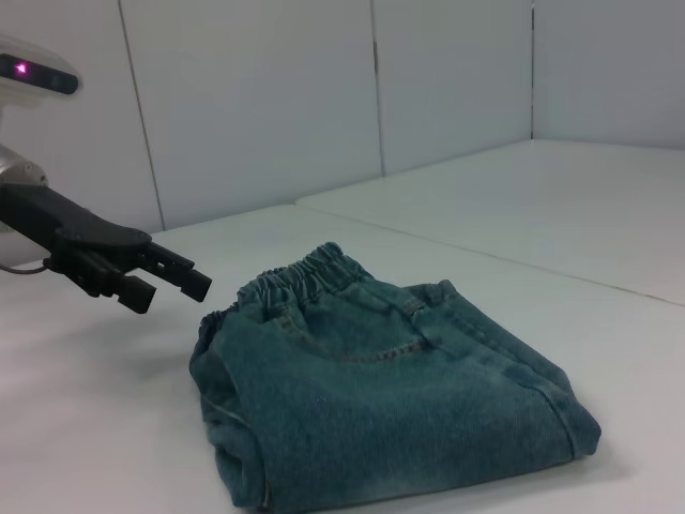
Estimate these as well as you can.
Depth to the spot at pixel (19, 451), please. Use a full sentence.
The estimated depth of the spot at pixel (19, 451) from the camera is 41.9 cm.
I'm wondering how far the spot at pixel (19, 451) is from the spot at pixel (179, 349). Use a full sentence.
From the spot at pixel (179, 349) to the spot at pixel (19, 451) it is 14.8 cm.
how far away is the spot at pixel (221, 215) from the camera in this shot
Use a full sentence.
The camera is separated from the spot at pixel (221, 215) by 95.2 cm.
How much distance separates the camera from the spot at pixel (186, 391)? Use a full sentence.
The camera is separated from the spot at pixel (186, 391) by 47.3 cm.
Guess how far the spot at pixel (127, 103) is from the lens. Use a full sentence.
The camera's distance to the spot at pixel (127, 103) comes out to 83.4 cm.
